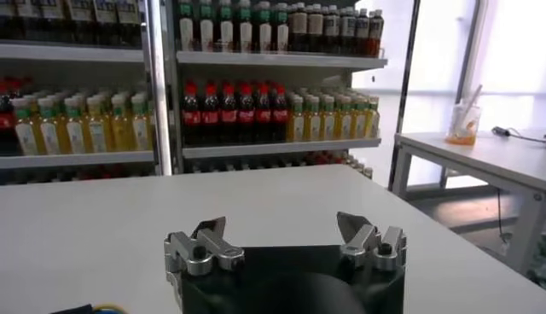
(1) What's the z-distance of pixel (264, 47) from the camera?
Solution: about 110.8 cm
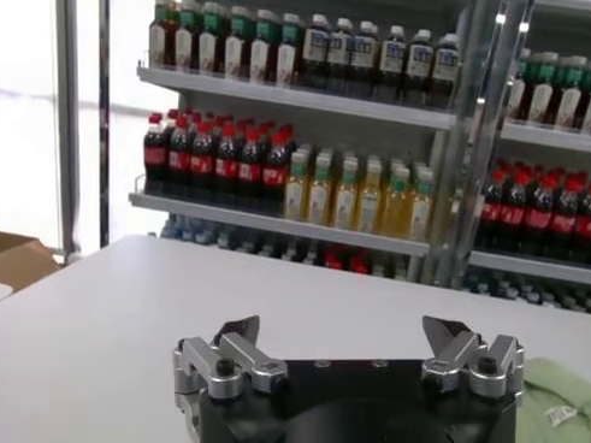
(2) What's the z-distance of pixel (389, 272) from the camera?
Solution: about 129.1 cm
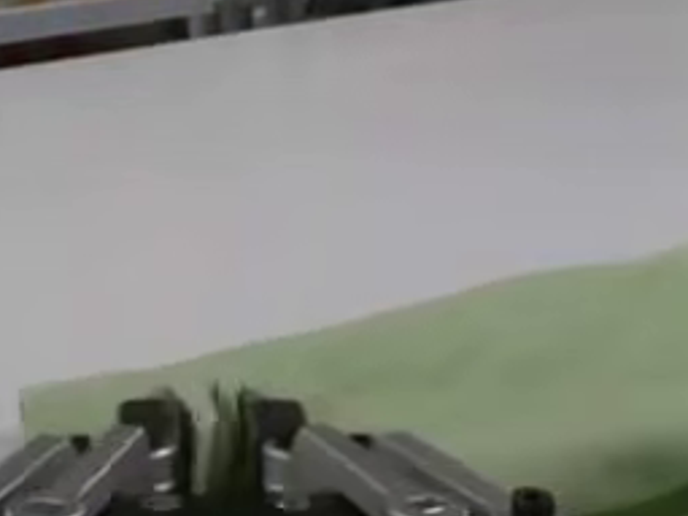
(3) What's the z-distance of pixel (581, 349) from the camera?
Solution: about 29.6 cm
